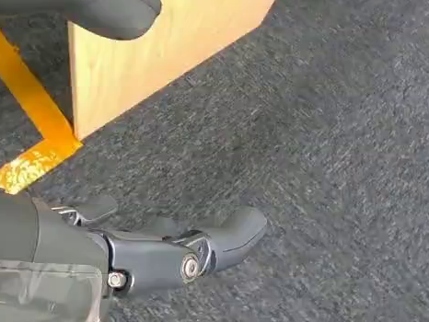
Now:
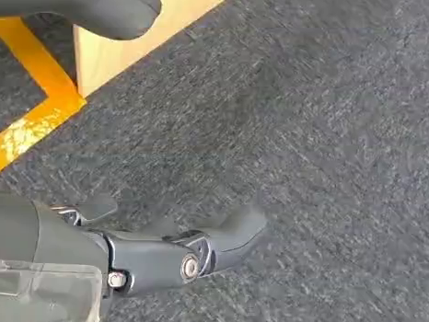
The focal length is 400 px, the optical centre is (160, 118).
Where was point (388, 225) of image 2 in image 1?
[388, 285]
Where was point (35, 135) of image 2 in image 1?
[28, 177]
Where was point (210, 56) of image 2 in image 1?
[208, 103]
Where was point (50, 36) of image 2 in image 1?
[49, 77]
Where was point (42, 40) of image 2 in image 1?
[42, 82]
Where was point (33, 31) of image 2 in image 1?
[34, 73]
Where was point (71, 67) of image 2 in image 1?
[68, 110]
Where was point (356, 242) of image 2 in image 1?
[355, 301]
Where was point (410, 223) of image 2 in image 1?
[411, 283]
